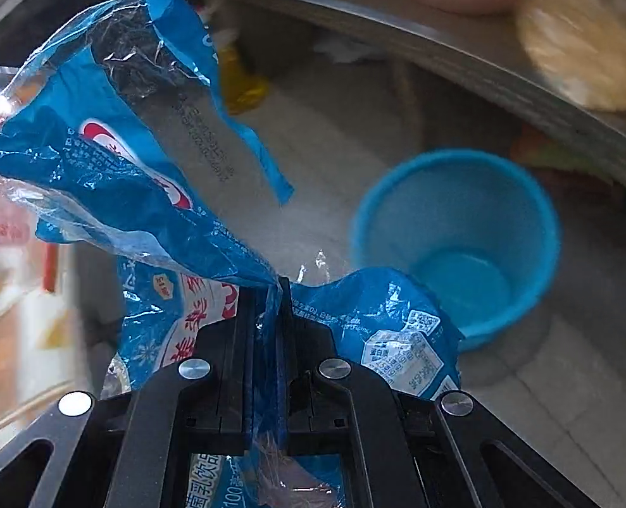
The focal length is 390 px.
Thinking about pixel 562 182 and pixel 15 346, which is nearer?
pixel 15 346

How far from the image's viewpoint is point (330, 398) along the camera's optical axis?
81mm

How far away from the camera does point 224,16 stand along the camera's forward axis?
901 millimetres

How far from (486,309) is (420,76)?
391 mm

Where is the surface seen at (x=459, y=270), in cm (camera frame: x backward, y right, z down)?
(-61.3, 24.0, 3.2)

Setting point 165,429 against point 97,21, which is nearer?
point 165,429

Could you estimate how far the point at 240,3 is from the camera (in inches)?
35.31

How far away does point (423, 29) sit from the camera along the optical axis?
1.424ft

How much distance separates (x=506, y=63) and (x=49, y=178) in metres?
0.437

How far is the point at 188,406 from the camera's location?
75mm

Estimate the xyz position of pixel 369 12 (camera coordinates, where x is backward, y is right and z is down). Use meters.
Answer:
(-0.498, 0.094, -0.353)

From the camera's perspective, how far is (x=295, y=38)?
1054 mm

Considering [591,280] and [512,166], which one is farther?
[591,280]

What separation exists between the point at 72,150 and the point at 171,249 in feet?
0.125

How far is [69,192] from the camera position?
3.36 inches

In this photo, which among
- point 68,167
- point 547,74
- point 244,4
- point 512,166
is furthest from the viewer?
point 244,4

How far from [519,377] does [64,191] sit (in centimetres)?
62.2

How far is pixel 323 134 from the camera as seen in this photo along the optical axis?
3.025ft

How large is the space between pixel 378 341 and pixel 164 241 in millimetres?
69

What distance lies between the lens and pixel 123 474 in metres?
0.052

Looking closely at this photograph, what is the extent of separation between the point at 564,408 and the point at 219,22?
3.815 feet

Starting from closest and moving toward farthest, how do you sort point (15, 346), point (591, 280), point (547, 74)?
point (15, 346) → point (547, 74) → point (591, 280)

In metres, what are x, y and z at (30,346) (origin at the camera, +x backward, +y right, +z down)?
(-0.230, -0.204, 0.077)
